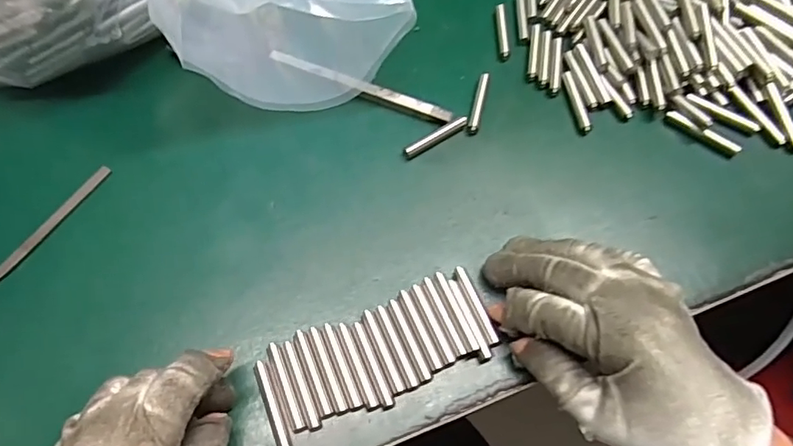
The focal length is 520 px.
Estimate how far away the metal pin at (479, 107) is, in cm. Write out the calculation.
Opposite edges: (485, 72), (470, 135)
Real span ~ 4.4 cm
Apparent span = sqrt((485 - 470)**2 + (135 - 72)**2) = 65 px
Depth = focal length * real span / apparent span = 520 * 4.4 / 65 = 35.2 cm
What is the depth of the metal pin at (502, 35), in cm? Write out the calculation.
Opposite edges: (498, 4), (505, 60)
Real span ~ 4.1 cm
Apparent span = sqrt((505 - 498)**2 + (60 - 4)**2) = 56 px
Depth = focal length * real span / apparent span = 520 * 4.1 / 56 = 38.1 cm
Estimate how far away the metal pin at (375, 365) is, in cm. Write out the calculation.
Opposite edges: (356, 322), (389, 406)
Real span ~ 4.9 cm
Apparent span = sqrt((389 - 356)**2 + (406 - 322)**2) = 90 px
Depth = focal length * real span / apparent span = 520 * 4.9 / 90 = 28.3 cm
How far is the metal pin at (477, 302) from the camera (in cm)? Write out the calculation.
Opposite edges: (456, 266), (495, 344)
Real span ~ 4.9 cm
Apparent span = sqrt((495 - 456)**2 + (344 - 266)**2) = 87 px
Depth = focal length * real span / apparent span = 520 * 4.9 / 87 = 29.3 cm
